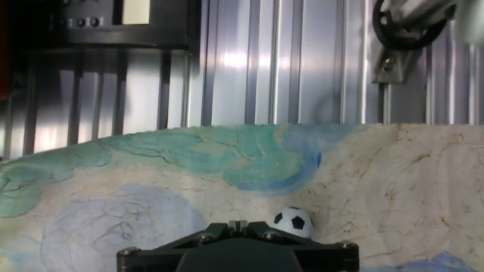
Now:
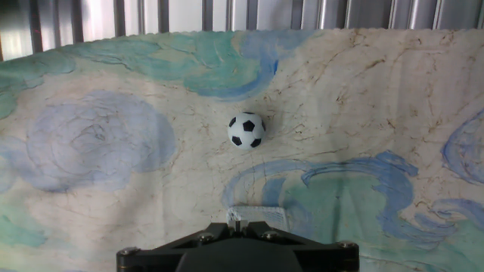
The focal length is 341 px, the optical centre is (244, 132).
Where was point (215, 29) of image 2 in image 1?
[257, 123]
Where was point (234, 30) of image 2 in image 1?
[276, 124]
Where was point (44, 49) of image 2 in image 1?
[80, 141]
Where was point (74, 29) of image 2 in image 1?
[114, 122]
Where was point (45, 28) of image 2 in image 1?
[85, 121]
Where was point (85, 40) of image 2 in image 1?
[125, 132]
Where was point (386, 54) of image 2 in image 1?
[431, 148]
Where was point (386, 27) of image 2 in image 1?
[425, 123]
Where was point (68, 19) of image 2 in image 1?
[110, 112]
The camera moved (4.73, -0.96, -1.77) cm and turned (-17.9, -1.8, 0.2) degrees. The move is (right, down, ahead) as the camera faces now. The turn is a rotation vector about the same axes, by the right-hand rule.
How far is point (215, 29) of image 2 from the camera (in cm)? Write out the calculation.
Match in image 1: (257, 123)
Lens distortion: small
With the camera's turn undone = (257, 123) rotated by (17.9, 1.8, -0.2) degrees = (269, 12)
Disparity in x = 269 − 215 = 54 px
Pixels from centre = 269 − 244 = 25 px
Depth = (focal length × move right − pixels from centre × move ahead) ÷ disparity = (341 × 4.73 − 25 × (-1.77)) ÷ 54 = (1612.93 − (-44.25)) ÷ 54 = 1657.18 ÷ 54 = 30.7 cm
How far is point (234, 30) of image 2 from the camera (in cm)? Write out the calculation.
Match in image 1: (276, 124)
Lens distortion: small
With the camera's turn undone = (276, 124) rotated by (17.9, 1.8, -0.2) degrees = (289, 13)
Disparity in x = 289 − 234 = 55 px
Pixels from centre = 289 − 244 = 45 px
Depth = (focal length × move right − pixels from centre × move ahead) ÷ disparity = (341 × 4.73 − 45 × (-1.77)) ÷ 55 = (1612.93 − (-79.65)) ÷ 55 = 1692.58 ÷ 55 = 30.8 cm
